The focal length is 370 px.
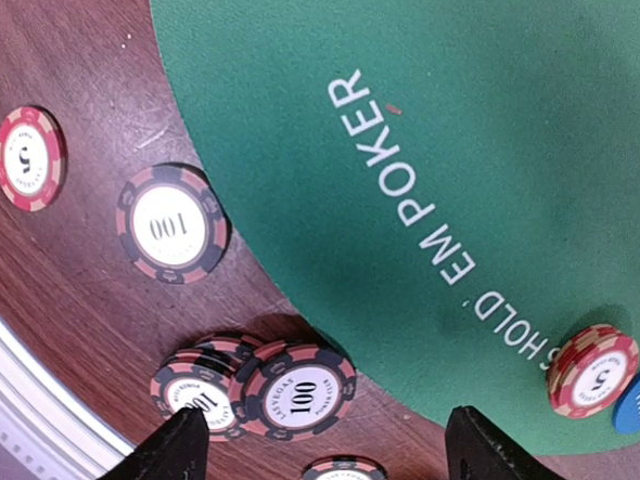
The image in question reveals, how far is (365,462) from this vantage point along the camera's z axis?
14.0 centimetres

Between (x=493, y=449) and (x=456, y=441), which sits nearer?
(x=493, y=449)

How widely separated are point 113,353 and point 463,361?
0.450ft

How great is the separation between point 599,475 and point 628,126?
0.672 feet

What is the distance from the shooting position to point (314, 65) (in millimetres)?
93

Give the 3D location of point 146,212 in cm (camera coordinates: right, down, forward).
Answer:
(-5.5, -0.9, 10.9)

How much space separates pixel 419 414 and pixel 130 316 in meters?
0.118

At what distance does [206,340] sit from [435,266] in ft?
0.259

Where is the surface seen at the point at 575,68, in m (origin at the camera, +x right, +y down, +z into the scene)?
(0.080, -0.053, 0.087)

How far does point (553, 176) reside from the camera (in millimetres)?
98

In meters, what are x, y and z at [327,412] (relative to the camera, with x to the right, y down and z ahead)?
(0.002, 0.061, 0.121)

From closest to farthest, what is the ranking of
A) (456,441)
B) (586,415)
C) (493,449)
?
(493,449) → (456,441) → (586,415)

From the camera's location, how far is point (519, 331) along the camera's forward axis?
115 mm

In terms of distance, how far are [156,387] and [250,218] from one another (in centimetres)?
7.2

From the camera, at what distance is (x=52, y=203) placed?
0.368ft

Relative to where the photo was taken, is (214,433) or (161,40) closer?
(161,40)

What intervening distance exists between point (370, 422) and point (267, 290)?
0.225ft

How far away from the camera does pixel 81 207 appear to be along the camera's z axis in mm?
112

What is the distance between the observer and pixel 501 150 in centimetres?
9.7

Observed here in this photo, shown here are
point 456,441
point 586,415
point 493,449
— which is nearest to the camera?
point 493,449

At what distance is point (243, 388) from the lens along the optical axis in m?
0.109

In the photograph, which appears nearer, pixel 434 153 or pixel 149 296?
pixel 434 153

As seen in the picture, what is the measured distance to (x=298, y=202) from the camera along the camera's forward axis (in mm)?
106
